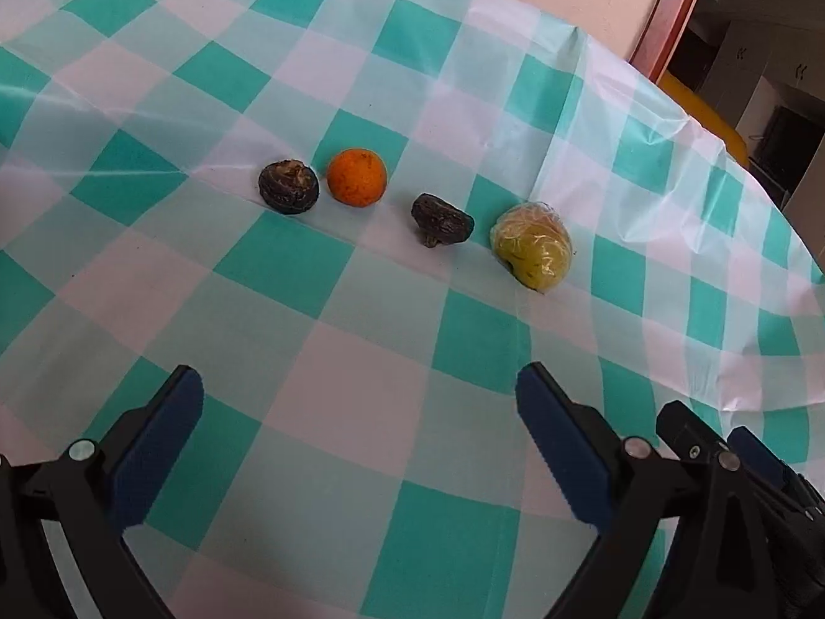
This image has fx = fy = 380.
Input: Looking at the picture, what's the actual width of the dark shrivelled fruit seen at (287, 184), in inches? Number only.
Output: 1.4
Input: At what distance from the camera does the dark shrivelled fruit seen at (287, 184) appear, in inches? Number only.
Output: 8.5
